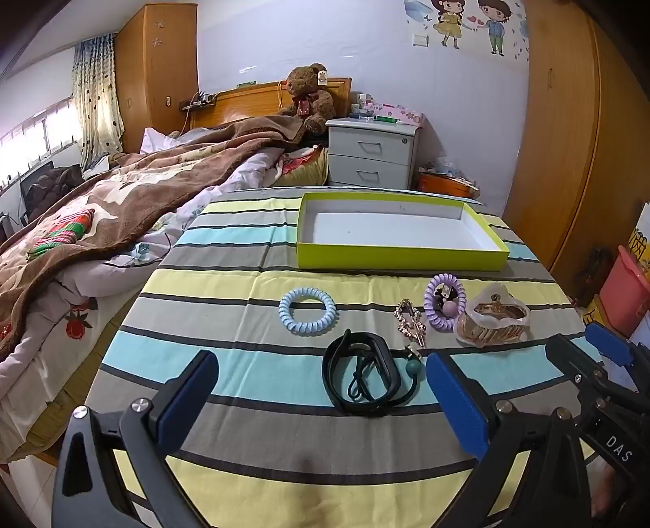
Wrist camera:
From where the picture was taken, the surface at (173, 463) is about 11.6 cm away.
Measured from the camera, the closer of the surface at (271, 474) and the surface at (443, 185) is the surface at (271, 474).
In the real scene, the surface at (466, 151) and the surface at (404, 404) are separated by 150.7 cm, point to point.
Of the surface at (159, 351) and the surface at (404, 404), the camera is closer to the surface at (404, 404).
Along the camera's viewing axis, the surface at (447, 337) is 20.7 cm out.
